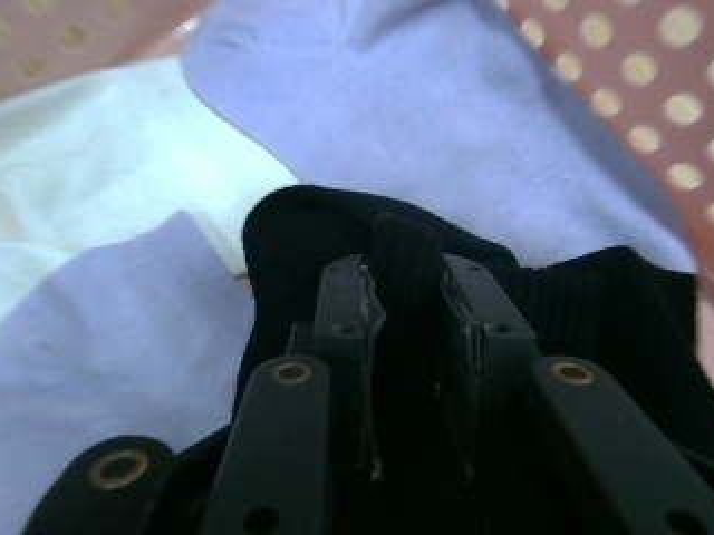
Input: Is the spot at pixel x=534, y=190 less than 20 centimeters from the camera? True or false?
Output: True
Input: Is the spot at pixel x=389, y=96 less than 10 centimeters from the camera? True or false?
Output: False
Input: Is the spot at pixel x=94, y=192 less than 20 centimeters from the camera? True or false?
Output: True
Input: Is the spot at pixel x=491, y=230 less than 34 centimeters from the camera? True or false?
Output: True
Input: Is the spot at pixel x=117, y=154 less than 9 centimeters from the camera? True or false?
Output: False
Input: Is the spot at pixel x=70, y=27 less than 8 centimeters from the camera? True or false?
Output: False
